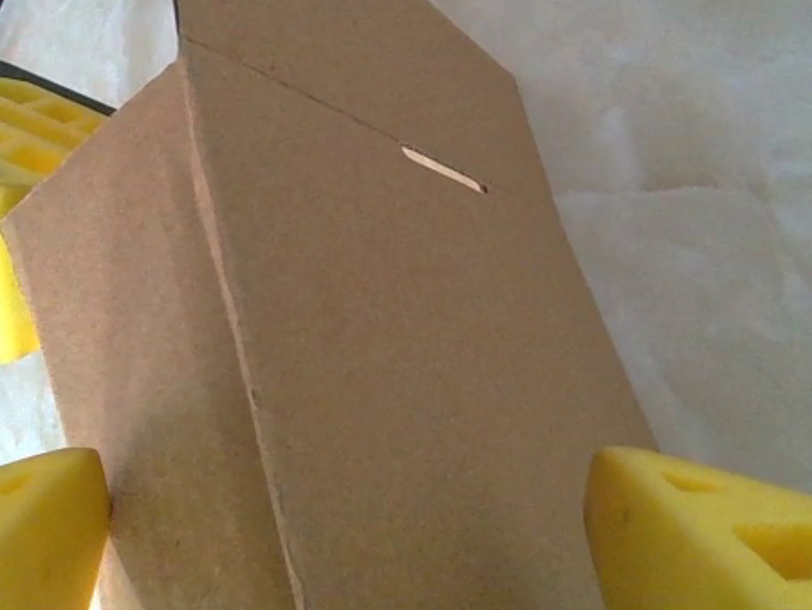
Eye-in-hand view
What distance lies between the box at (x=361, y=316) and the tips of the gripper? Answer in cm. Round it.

That's about 2 cm.

